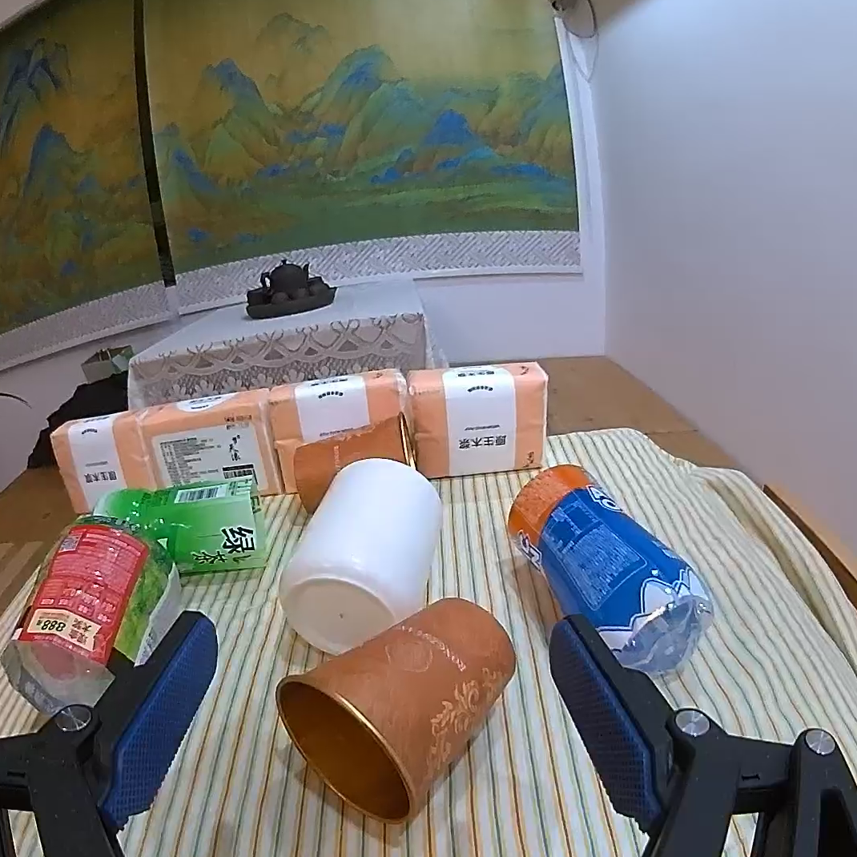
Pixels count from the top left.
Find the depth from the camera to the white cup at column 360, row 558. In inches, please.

Approx. 9.1 inches.

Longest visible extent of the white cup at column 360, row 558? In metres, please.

Approx. 0.116 metres.

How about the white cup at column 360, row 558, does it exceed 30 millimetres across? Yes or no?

Yes.

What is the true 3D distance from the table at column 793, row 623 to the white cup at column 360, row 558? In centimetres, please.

Approx. 27.0 centimetres.

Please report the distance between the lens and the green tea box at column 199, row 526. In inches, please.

Approx. 12.2 inches.

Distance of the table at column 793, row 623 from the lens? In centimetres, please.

Approx. 21.7 centimetres.

